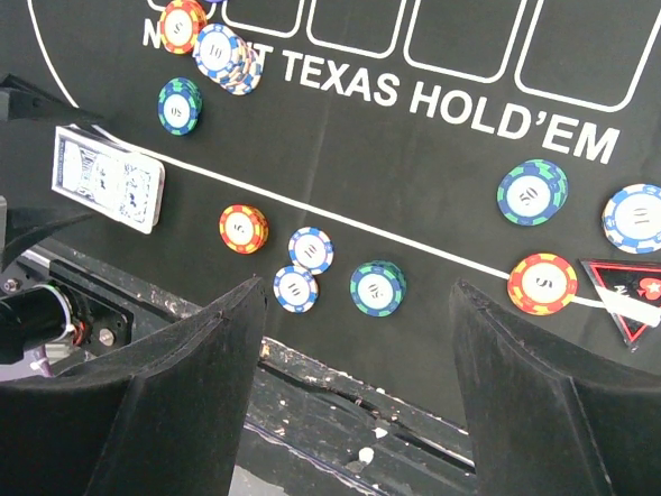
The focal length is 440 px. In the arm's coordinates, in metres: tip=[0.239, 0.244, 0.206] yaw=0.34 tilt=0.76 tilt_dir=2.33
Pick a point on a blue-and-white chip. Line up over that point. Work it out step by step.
Blue-and-white chip: pixel (642, 214)
Where the gripper would land: (451, 215)
Offset right in the picture ~ 0.120 m
Offset up in the picture ~ 0.009 m
Picture right, in the arm's axes = (cos(yaw), sin(yaw)) = (cos(0.34), sin(0.34)) = (0.943, 0.333)
Picture up, in the arm's axes = (-sin(yaw), cos(yaw)) = (-0.333, 0.943)
Move = offset right * picture right + offset up * picture up = 0.120 * (0.943, 0.333) + 0.009 * (-0.333, 0.943) = (0.110, 0.048) m
Target = tip + move = (0.239, 0.244) + (0.110, 0.048) = (0.349, 0.292) m
Distance to move = sqrt(0.110**2 + 0.048**2) = 0.120 m
Lined up to begin with (within 0.02 m)? 0.120 >= 0.02, so no
